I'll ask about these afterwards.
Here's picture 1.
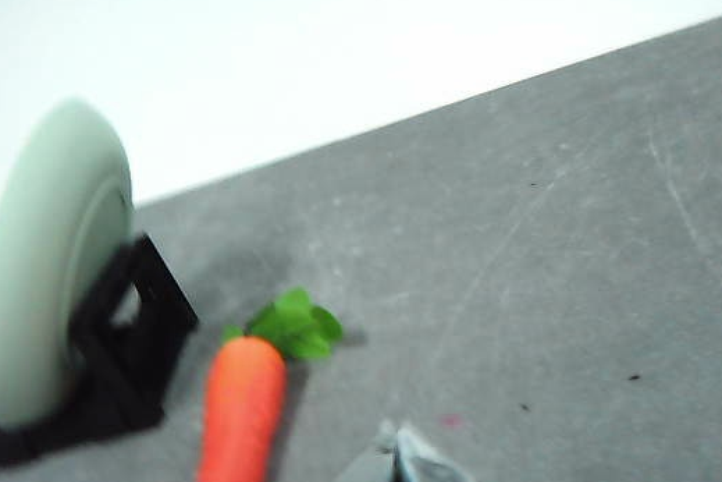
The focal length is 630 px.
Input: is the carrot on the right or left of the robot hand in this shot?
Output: Left.
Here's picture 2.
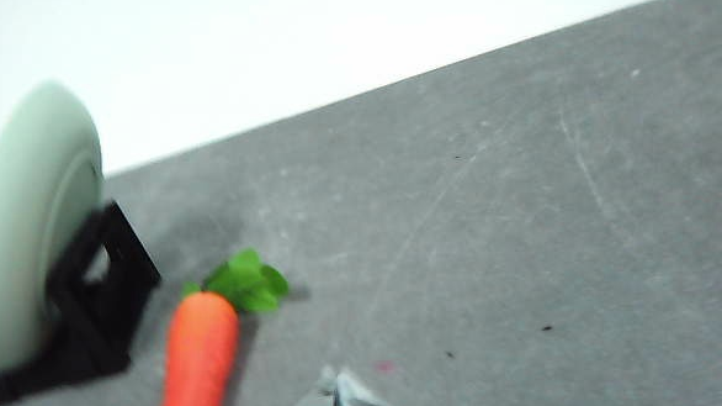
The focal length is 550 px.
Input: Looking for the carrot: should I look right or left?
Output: Left.
